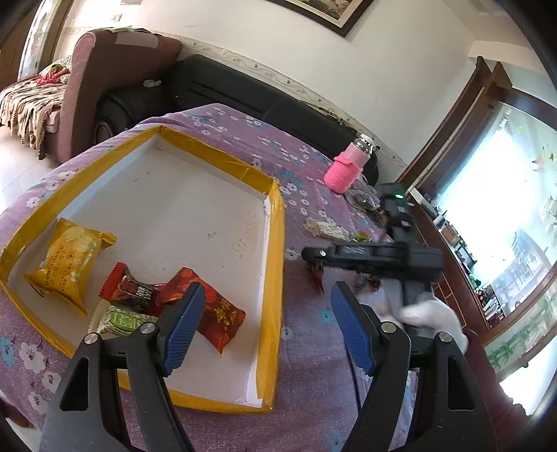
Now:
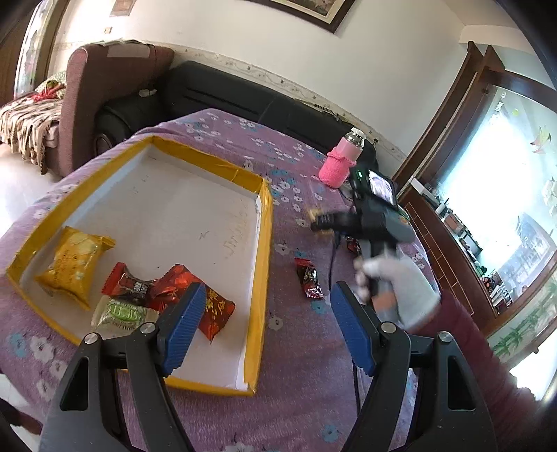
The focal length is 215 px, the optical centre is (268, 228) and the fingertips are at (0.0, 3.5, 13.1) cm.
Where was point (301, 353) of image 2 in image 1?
[310, 364]
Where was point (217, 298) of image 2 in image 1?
[229, 308]
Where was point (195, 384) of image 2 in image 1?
[204, 400]
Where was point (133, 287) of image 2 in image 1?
[135, 292]
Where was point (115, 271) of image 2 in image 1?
[115, 273]
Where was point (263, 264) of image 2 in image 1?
[275, 270]
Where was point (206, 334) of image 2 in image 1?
[215, 345]
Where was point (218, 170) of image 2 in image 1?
[227, 167]
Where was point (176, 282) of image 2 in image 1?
[184, 288]
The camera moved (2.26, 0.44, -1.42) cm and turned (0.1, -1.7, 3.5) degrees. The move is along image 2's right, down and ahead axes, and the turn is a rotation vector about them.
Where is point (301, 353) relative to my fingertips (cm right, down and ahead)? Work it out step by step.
Same point in image 1: (310, 364)
Lens distortion: too large to triangulate
Estimated depth: about 20.2 cm
Right of the camera: about 3.6 cm
Down from the camera: about 13.5 cm
Offset = (right, down, depth) - fingertips = (3.6, 13.5, 20.2) - (0.0, 3.5, 13.1) = (3.6, 10.0, 7.1) cm
Between the fingers? no
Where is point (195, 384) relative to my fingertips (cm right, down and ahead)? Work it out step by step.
Same point in image 1: (204, 400)
Lens distortion: too large to triangulate
Estimated depth: about 11.1 cm
Right of the camera: about -4.9 cm
Down from the camera: about 10.6 cm
Offset = (right, down, depth) - fingertips = (-4.9, 10.6, 11.1) - (0.0, 3.5, 13.1) = (-4.9, 7.1, -2.0) cm
Between the fingers? no
